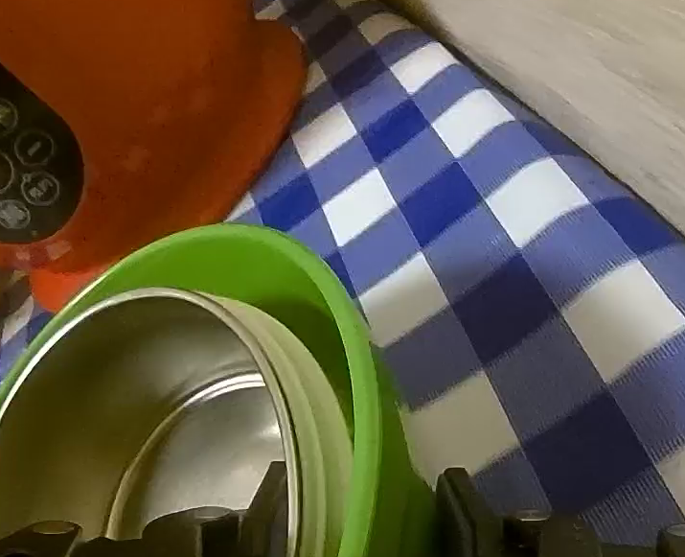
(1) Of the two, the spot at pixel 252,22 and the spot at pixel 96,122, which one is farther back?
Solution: spot at pixel 252,22
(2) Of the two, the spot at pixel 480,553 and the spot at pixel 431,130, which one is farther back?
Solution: spot at pixel 431,130
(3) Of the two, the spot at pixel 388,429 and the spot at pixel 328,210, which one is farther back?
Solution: spot at pixel 328,210
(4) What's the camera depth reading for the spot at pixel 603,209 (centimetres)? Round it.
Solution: 21
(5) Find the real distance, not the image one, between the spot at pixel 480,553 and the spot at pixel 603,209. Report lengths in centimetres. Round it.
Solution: 14
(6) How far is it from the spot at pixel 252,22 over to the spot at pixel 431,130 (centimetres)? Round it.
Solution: 12
